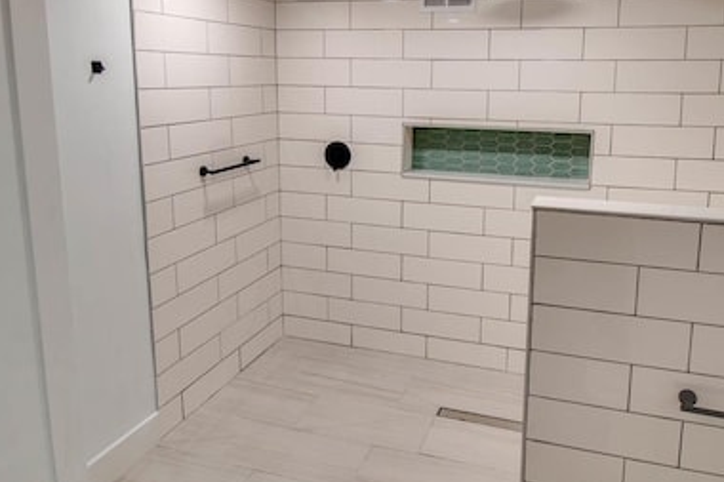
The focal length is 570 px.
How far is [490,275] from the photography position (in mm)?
2894

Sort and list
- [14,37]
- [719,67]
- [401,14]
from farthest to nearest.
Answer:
1. [401,14]
2. [719,67]
3. [14,37]

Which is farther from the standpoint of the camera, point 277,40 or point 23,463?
point 277,40

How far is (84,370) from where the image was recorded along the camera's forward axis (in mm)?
2125

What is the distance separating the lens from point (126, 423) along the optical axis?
2361 millimetres

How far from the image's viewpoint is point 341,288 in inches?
128

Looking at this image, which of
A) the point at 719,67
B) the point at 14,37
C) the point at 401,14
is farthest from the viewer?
the point at 401,14

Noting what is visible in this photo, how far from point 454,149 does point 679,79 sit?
42.8 inches

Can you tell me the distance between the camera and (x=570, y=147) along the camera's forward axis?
8.79 feet

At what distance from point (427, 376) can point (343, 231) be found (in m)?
0.88

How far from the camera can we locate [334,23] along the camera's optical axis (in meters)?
2.87

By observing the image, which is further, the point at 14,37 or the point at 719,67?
the point at 719,67

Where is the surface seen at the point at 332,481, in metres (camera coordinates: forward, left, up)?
(2.30, 0.10, -0.90)

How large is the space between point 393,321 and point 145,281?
1.35 metres

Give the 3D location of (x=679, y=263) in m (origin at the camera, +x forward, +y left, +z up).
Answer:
(1.38, -0.79, -0.05)

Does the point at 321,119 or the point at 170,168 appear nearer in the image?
the point at 170,168

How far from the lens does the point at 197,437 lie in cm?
258

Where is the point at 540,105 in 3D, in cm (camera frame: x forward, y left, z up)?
(261, -85, 65)

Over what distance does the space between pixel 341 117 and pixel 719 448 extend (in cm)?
218

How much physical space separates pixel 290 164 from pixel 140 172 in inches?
41.6

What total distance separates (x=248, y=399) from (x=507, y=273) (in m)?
1.39

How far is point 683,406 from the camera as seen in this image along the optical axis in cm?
146

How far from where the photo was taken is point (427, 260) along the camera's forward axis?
9.88ft
